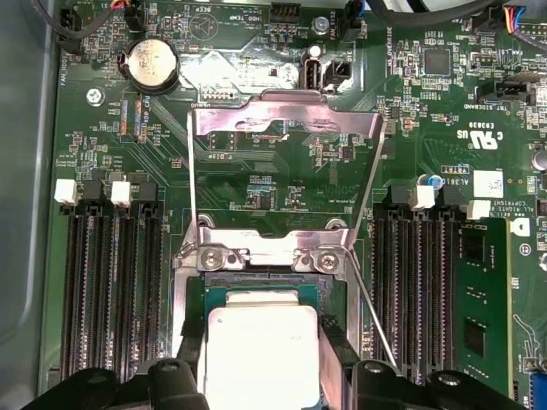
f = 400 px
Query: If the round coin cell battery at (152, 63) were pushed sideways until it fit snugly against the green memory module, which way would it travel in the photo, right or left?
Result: right
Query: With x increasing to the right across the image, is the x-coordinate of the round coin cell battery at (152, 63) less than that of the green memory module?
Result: yes
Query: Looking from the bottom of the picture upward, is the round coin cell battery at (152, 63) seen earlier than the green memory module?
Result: no
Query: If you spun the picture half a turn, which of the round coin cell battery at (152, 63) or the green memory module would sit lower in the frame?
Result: the round coin cell battery
